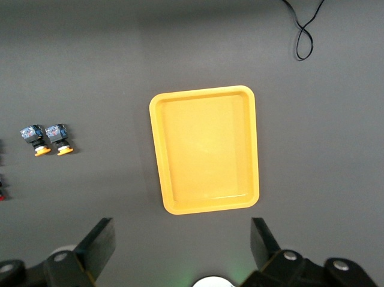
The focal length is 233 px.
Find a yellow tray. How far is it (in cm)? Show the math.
Pixel: (206, 150)
Endpoints: (200, 90), (213, 211)
Apparent size = √((213 − 200)² + (211 − 90)²) = 122 px
True size ≈ 33.9 cm
Distance from the camera = focal length × true size ÷ apparent size = 233 × 33.9 ÷ 122 = 64.7 cm
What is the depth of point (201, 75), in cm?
59.5
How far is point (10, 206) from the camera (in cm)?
67.1
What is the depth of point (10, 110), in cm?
61.1
